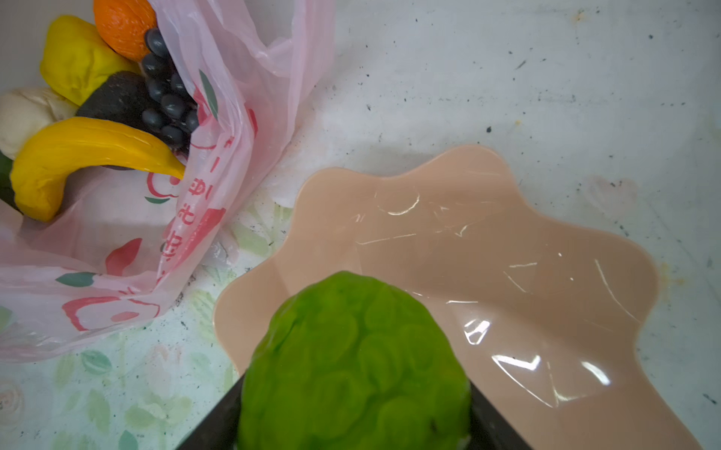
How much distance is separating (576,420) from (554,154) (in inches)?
6.92

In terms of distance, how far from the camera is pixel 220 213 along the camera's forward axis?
18.2 cm

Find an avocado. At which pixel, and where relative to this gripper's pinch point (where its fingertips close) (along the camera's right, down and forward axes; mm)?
(113, 98), offset (-207, -165, 126)

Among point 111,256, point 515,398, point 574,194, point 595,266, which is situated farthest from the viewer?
point 111,256

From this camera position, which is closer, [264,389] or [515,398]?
[264,389]

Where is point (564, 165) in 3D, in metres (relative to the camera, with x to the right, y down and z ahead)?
(0.169, -0.055, 0.202)

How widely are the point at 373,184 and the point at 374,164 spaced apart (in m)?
0.065

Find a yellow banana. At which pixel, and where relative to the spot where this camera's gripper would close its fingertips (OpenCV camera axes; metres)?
(85, 148), offset (-0.198, -0.114, 0.094)

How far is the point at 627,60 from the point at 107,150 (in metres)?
0.414

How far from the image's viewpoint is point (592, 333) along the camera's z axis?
147 mm

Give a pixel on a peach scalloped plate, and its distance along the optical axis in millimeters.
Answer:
(507, 253), 168 millimeters

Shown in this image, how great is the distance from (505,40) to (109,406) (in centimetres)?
47.2

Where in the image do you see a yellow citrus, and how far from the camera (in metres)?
(74, 58), 0.221 metres

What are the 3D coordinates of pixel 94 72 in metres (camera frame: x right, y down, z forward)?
(-0.234, -0.141, 0.229)

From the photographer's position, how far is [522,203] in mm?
152

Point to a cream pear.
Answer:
[23, 113]

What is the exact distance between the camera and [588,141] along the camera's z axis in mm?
202

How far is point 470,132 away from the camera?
0.711ft

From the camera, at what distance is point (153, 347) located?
0.233 metres

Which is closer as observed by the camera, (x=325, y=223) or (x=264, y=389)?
(x=264, y=389)

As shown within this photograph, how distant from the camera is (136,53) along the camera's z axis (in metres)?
0.235

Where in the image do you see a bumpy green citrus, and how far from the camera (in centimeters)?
(353, 366), 6.9 centimeters

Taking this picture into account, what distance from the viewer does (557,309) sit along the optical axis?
15.9 centimetres
